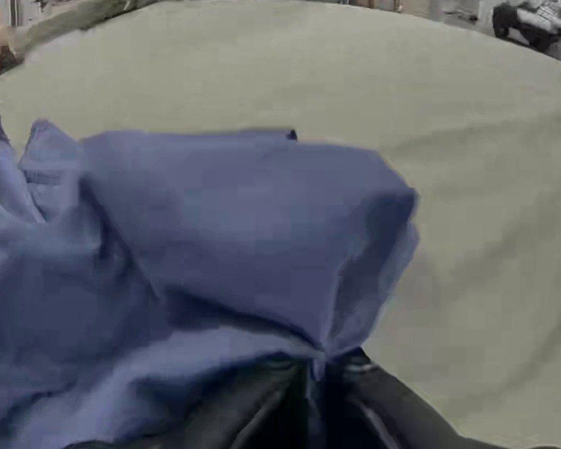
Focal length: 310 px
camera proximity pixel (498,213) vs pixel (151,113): pixel (498,213)
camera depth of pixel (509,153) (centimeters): 21.7
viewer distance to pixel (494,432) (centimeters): 9.6
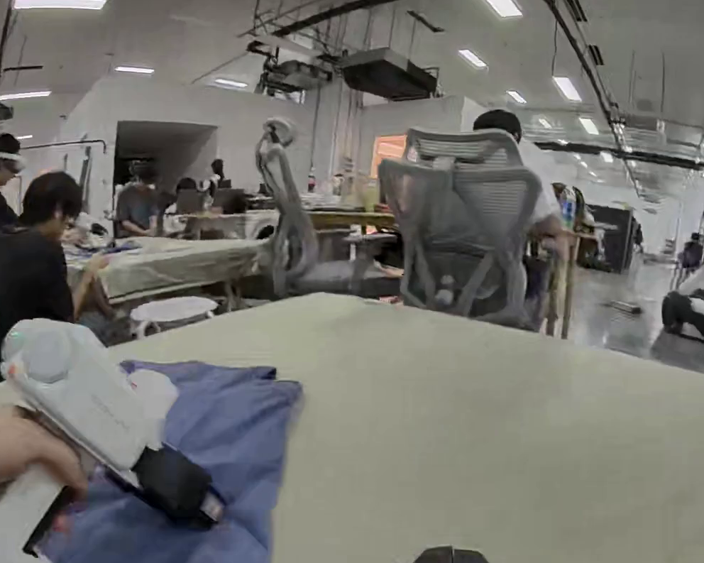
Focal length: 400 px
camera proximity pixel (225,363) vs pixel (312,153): pixel (225,363)
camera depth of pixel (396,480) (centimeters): 37.9
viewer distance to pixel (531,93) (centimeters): 691.3
